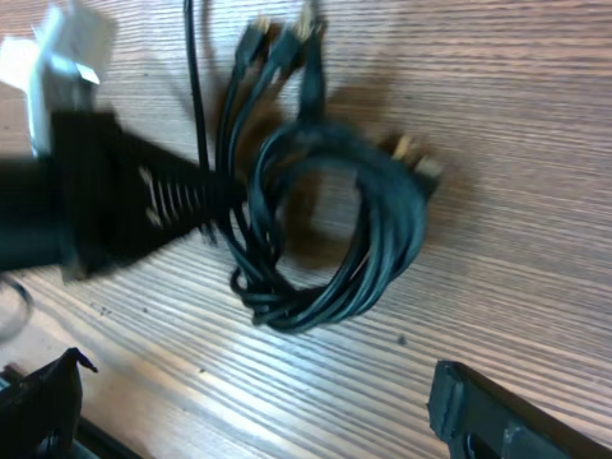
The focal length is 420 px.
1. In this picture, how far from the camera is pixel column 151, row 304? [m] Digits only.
0.329
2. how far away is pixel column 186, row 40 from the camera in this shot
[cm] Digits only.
25.6
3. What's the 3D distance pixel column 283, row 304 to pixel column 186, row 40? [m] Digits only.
0.176
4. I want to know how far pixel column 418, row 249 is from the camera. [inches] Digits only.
8.1
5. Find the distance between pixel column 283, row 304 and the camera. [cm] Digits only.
23.5
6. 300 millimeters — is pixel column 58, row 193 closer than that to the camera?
yes
